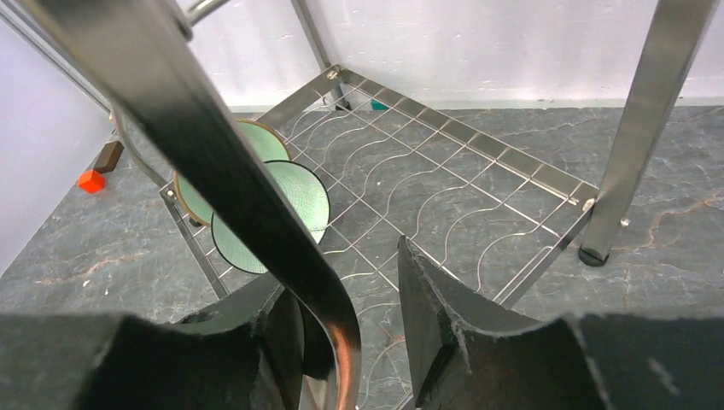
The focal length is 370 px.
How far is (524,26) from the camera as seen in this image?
15.55 inches

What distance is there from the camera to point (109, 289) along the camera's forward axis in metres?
0.477

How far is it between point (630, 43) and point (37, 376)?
494mm

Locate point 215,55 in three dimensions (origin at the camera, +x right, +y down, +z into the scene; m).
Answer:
(-0.222, -0.230, 0.563)

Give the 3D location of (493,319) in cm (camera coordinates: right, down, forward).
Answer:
(2.5, 2.2, 7.0)

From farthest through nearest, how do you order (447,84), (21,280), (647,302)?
1. (21,280)
2. (447,84)
3. (647,302)

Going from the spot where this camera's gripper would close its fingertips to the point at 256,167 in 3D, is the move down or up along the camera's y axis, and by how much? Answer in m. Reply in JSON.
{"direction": "up", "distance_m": 0.023}

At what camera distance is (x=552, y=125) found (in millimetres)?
418

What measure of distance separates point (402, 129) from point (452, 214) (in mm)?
148

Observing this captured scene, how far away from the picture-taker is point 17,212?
633 millimetres

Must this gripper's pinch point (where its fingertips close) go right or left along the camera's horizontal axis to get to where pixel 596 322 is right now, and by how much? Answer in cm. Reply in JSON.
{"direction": "right", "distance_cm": 2.4}

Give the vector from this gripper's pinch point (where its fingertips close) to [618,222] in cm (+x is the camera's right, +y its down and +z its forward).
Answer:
(20.1, -0.4, 13.3)

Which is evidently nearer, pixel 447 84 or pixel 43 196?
pixel 447 84

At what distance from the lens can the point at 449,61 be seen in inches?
17.99

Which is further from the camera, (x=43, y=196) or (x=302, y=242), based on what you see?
(x=43, y=196)

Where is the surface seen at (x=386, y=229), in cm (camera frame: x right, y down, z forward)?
(2.9, 2.5, 40.6)

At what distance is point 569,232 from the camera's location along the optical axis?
0.345 metres

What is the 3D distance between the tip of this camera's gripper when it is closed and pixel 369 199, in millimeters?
287

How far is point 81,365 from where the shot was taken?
31mm

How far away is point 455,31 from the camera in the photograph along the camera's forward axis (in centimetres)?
42.3

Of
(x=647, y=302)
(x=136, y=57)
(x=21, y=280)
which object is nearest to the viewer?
(x=136, y=57)

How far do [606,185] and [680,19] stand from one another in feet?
0.408

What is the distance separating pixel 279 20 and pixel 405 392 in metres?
0.456

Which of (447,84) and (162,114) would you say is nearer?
(162,114)

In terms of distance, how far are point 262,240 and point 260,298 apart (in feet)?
0.089

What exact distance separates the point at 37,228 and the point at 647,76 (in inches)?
32.07

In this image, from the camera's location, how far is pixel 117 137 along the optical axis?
68.2 centimetres
